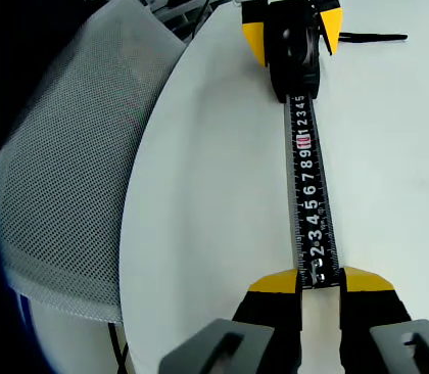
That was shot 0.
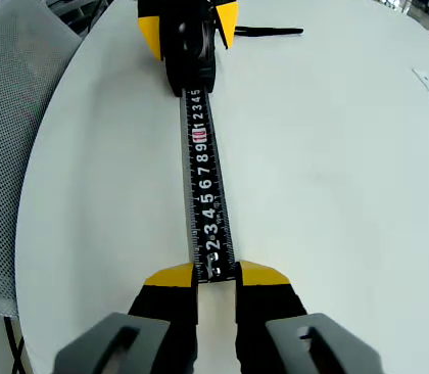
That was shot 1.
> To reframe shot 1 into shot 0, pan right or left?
Left
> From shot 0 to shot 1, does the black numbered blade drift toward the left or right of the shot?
Left
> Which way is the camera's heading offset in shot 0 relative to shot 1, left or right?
Left
